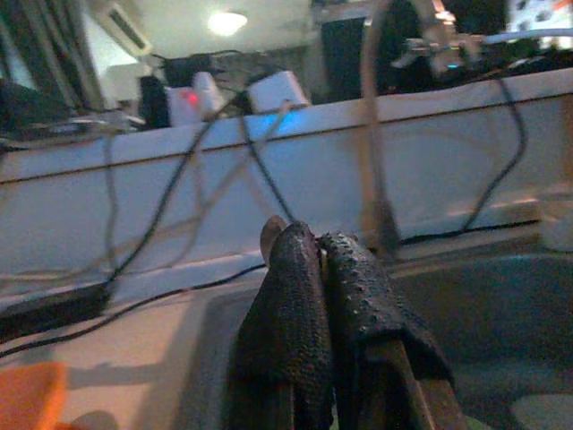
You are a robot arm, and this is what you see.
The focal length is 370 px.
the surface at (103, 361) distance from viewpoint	368 mm
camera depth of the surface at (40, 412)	221 mm
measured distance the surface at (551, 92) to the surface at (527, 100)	37 mm
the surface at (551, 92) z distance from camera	531 mm
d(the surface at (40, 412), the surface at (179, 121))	408 mm
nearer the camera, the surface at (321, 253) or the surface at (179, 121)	The surface at (321, 253)
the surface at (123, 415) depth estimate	280 mm
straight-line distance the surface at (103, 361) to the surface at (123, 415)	107 mm
